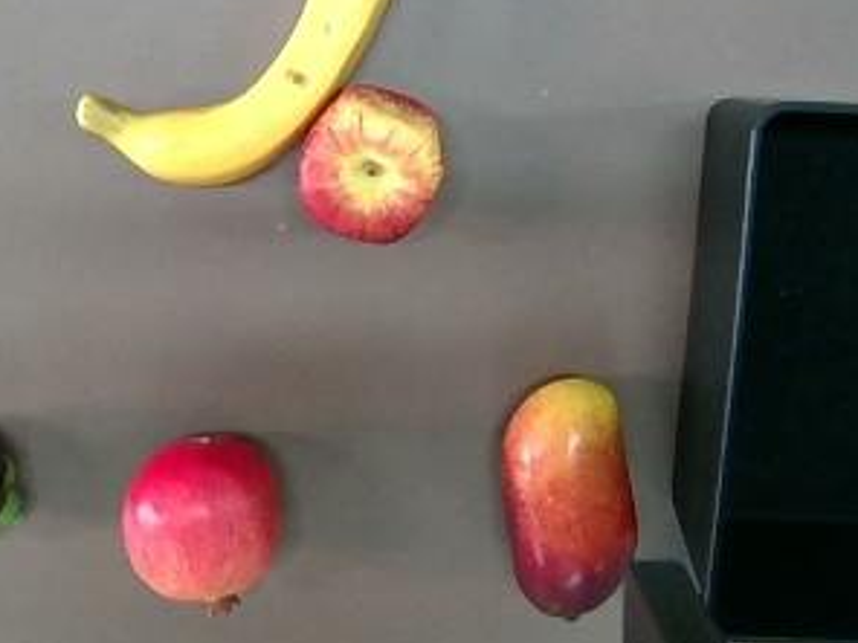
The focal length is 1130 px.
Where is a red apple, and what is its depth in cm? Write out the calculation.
Pixel: (369, 163)
Opposite edges: (347, 239), (395, 93)
Span in the image = sqrt((395 - 347)**2 + (239 - 93)**2) = 154 px
Real span ~ 6.9 cm
Distance from the camera = focal length * real span / span in the image = 1130 * 6.9 / 154 = 50.6 cm
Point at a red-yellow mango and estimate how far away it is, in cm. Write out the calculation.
Pixel: (566, 490)
Opposite edges: (550, 379), (585, 611)
Span in the image = sqrt((585 - 550)**2 + (611 - 379)**2) = 235 px
Real span ~ 11.1 cm
Distance from the camera = focal length * real span / span in the image = 1130 * 11.1 / 235 = 53.4 cm
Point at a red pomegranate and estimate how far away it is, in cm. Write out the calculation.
Pixel: (204, 517)
Opposite edges: (202, 435), (202, 603)
Span in the image = 603 - 435 = 168 px
Real span ~ 7.8 cm
Distance from the camera = focal length * real span / span in the image = 1130 * 7.8 / 168 = 52.5 cm
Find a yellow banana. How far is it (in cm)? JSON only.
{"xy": [279, 68], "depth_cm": 52.0}
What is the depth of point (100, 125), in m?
0.53
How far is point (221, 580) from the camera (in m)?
0.53
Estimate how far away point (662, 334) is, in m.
0.57
